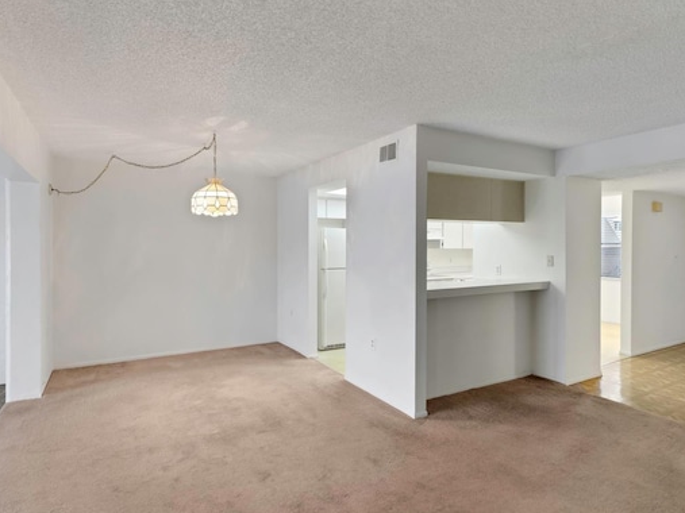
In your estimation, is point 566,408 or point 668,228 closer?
point 566,408

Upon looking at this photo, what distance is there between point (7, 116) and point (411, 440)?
3.50 metres

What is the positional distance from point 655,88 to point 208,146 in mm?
3713

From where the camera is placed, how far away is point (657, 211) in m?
5.84

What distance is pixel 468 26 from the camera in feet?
6.37

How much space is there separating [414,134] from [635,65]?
1.59 metres

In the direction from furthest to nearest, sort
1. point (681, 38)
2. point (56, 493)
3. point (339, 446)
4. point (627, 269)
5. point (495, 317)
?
point (627, 269) > point (495, 317) > point (339, 446) > point (56, 493) > point (681, 38)

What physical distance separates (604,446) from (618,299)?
18.4 feet

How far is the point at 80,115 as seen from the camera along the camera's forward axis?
328cm

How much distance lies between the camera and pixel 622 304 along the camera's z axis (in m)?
5.62

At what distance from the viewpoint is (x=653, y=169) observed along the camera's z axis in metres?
3.96

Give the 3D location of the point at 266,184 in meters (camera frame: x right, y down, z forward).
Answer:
(-1.10, -1.05, 6.20)

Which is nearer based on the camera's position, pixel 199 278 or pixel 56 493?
pixel 56 493

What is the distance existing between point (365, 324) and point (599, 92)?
2726 millimetres

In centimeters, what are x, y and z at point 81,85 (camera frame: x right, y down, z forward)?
(-164, -108, 267)

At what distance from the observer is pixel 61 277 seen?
16.3ft

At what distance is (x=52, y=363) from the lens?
4.85 m

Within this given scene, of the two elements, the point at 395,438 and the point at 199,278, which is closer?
the point at 395,438

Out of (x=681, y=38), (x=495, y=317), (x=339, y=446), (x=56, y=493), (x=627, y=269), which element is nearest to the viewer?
(x=681, y=38)

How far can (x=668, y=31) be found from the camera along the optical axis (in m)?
1.99

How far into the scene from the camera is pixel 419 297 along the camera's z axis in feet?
11.8

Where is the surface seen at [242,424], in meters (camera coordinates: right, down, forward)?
(-0.81, 1.35, 3.46)

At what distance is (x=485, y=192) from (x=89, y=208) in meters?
4.59
